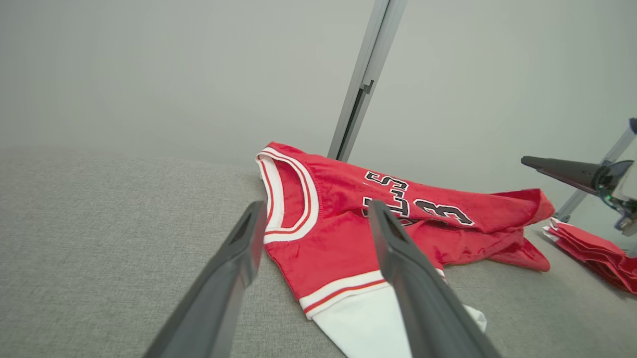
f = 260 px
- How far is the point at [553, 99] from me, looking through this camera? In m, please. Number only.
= 0.736
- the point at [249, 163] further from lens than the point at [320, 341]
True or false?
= True.
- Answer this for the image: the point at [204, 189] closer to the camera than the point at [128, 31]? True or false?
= True.
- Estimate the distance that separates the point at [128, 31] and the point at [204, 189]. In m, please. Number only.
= 0.456
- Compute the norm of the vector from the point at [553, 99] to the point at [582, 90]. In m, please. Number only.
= 0.098
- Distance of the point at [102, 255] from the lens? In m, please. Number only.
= 0.197
